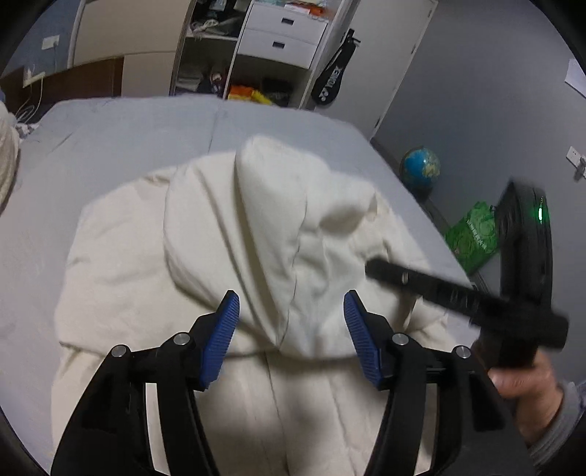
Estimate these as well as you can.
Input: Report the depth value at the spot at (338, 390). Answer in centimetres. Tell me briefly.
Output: Looking through the camera, the spot at (338, 390) is about 19.5cm away.
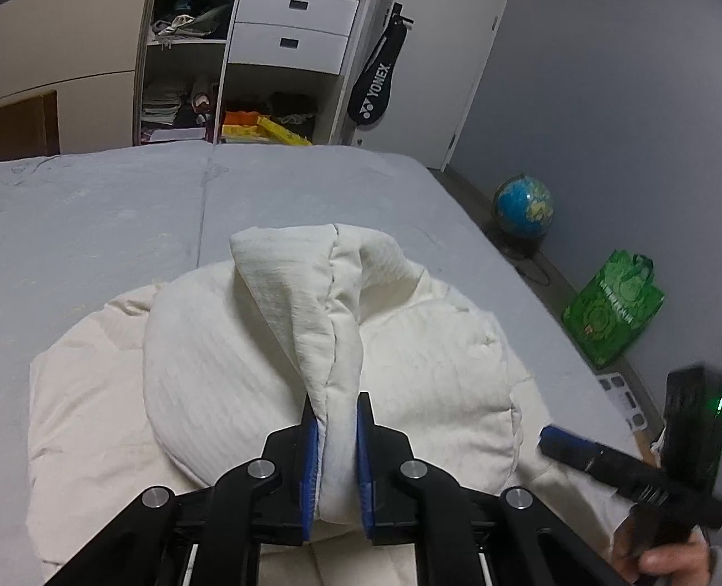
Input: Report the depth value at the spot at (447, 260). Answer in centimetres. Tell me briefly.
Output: Looking through the camera, the spot at (447, 260) is about 63.8cm away.
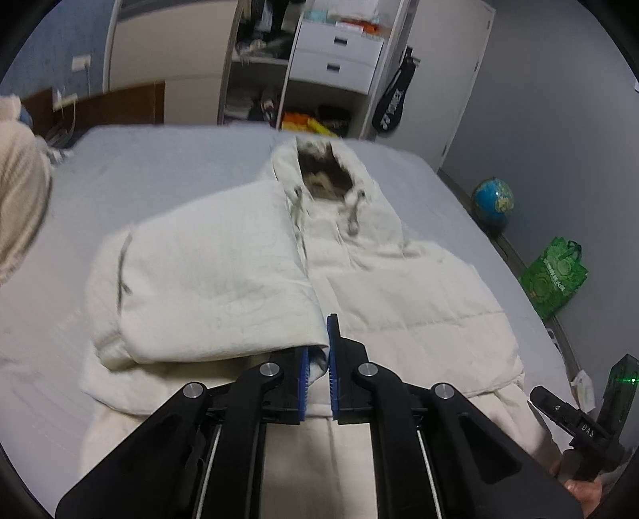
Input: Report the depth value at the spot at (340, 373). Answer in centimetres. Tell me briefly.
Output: Looking through the camera, the spot at (340, 373) is about 7.5cm away.
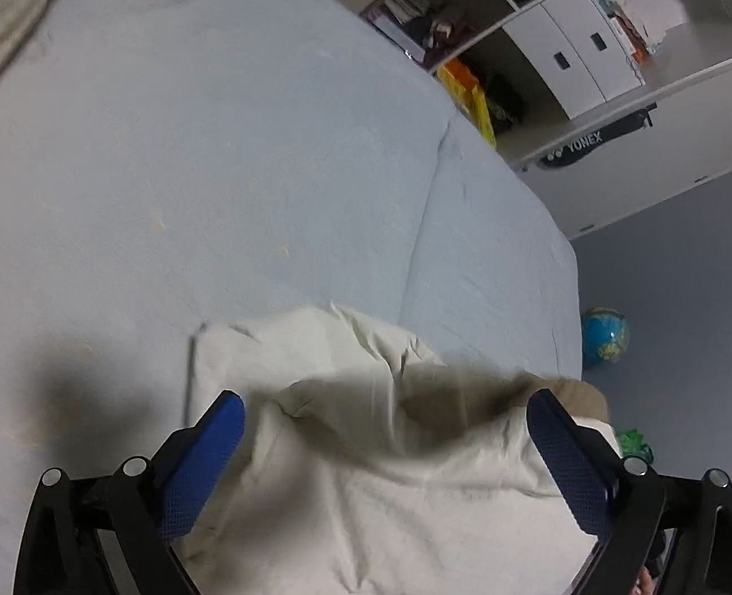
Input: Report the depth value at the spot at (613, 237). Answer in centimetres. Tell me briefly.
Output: Looking through the camera, the spot at (613, 237) is about 182.3cm away.
